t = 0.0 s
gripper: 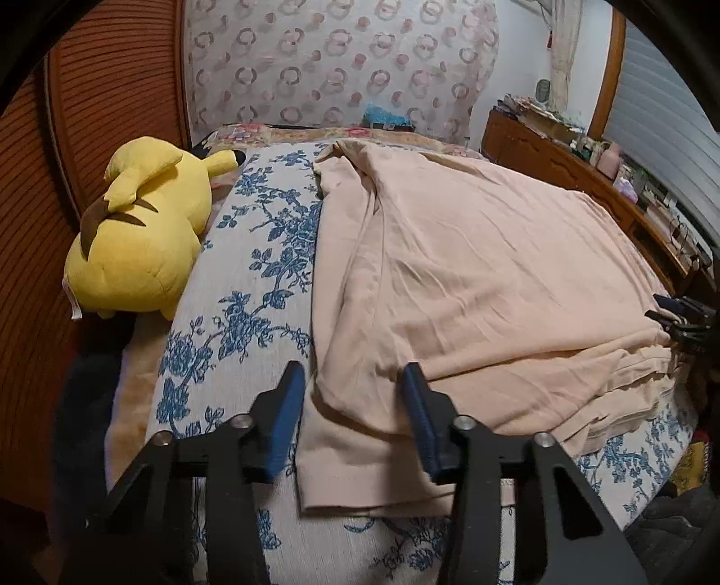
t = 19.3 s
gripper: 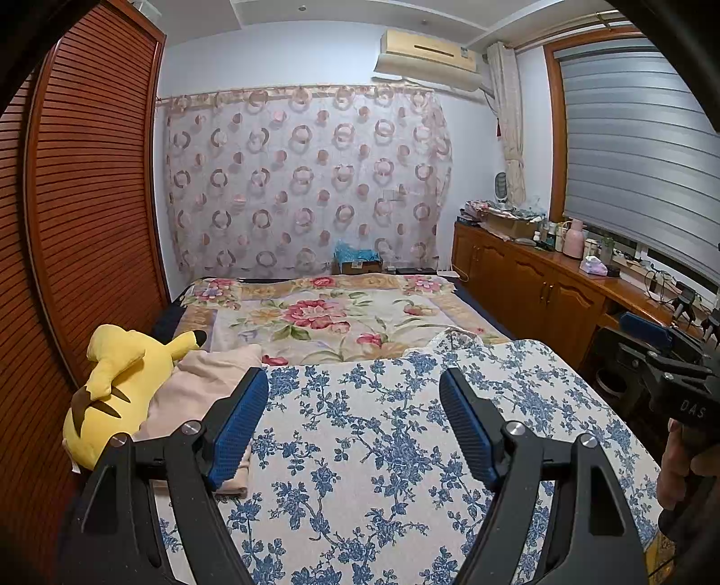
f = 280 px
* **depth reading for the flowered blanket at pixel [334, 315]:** 1.140 m.
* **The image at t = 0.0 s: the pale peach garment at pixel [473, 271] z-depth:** 0.166 m.
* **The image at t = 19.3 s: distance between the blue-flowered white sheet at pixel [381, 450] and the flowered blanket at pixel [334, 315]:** 0.870 m.
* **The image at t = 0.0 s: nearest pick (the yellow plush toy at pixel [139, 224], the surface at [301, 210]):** The surface at [301, 210].
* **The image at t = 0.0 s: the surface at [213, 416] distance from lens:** 0.106 m.
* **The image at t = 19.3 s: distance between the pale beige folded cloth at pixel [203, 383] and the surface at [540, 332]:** 1.634 m.
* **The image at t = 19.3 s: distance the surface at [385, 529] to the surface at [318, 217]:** 1.991 m.
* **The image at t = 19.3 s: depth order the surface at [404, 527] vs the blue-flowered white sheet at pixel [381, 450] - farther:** The blue-flowered white sheet at pixel [381, 450].
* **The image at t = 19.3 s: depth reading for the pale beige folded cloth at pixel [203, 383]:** 0.312 m.
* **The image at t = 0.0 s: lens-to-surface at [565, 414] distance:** 0.108 m.
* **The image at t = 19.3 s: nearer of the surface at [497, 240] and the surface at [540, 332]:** The surface at [540, 332].
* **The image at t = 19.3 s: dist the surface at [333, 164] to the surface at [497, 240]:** 1.272 m.
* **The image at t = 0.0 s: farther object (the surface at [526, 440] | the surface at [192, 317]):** The surface at [192, 317].
